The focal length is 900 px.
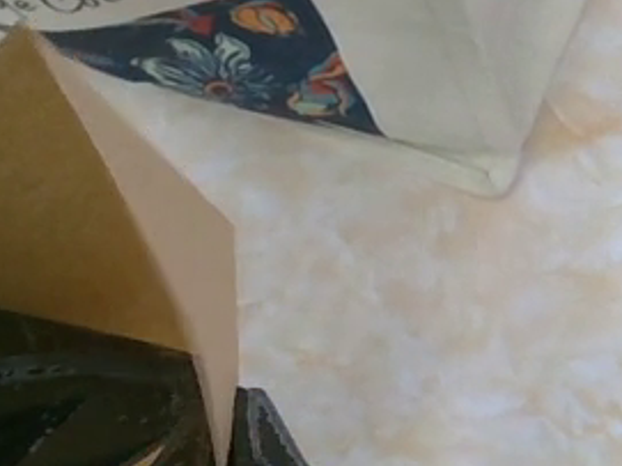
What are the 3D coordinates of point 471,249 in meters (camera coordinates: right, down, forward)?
(0.073, 0.008, 0.418)

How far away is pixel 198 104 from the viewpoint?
0.481 meters

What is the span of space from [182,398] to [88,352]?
1.9cm

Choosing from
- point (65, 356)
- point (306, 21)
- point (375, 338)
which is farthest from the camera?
point (375, 338)

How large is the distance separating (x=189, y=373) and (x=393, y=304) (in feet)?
0.930

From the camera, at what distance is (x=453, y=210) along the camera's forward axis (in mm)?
426

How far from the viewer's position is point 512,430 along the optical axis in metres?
0.387

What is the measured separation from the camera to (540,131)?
0.428m

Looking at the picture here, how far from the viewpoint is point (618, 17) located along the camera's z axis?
0.438 m

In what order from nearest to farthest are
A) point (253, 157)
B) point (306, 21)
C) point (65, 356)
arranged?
point (65, 356), point (306, 21), point (253, 157)

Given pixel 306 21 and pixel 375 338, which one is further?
pixel 375 338

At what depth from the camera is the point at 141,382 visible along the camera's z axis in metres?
0.133

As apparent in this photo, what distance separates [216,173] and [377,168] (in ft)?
0.274

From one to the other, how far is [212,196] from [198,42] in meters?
0.113

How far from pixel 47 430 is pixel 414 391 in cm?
29.4

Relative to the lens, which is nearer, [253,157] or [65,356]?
[65,356]

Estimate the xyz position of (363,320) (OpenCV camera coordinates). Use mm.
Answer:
(24, 41, 419)

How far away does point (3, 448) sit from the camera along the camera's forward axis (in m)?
0.120

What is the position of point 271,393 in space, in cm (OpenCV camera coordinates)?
(-1.9, 7.5, 41.9)

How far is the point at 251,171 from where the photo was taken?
0.460 meters

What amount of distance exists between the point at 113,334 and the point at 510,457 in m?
0.285

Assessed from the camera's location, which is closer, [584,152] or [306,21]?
[306,21]

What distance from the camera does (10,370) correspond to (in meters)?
0.113
